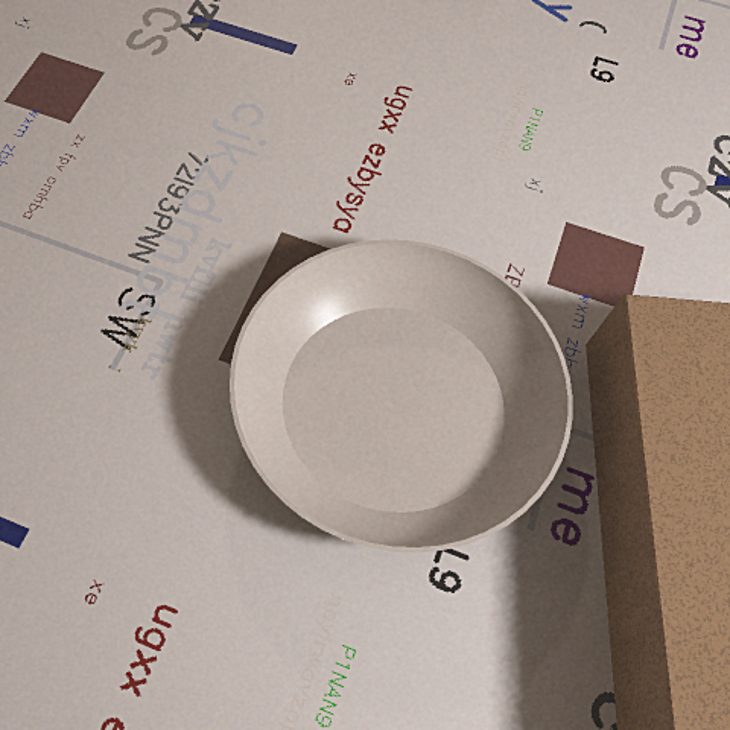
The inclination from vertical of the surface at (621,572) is 0°.
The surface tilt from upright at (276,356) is 50°.
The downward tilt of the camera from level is 63°.
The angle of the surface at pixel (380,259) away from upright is 34°.
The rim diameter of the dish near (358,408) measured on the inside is 14.0 centimeters.
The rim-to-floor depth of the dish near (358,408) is 2.4 centimeters.
